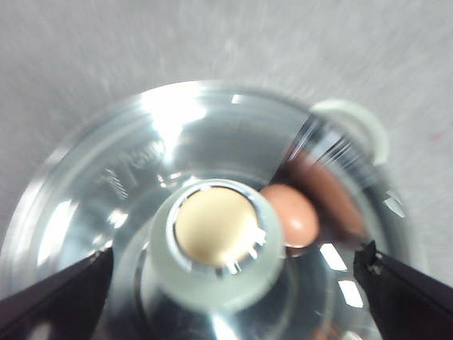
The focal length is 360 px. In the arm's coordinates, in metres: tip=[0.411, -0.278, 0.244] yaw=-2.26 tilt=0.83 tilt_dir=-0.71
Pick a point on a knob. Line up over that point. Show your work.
Knob: pixel (216, 230)
Spot straight below the gripper: (233, 286)
Error right in the picture: about -0.008 m
Error up in the picture: about 0.023 m
Picture right, in the arm's axes = (cos(yaw), sin(yaw)) = (cos(-2.26), sin(-2.26)) = (-0.636, -0.772)
Picture up, in the arm's axes = (-sin(yaw), cos(yaw)) = (0.772, -0.636)
Move = error right * picture right + error up * picture up = -0.008 * (-0.636, -0.772) + 0.023 * (0.772, -0.636) = (0.023, -0.008) m
Target = tip + move = (0.411, -0.278) + (0.023, -0.008) = (0.434, -0.286) m
Length of the move = sqrt(0.023^2 + (-0.008)^2) = 0.024 m
Lined up to begin with (within 0.02 m)? 0.024 >= 0.02, so no
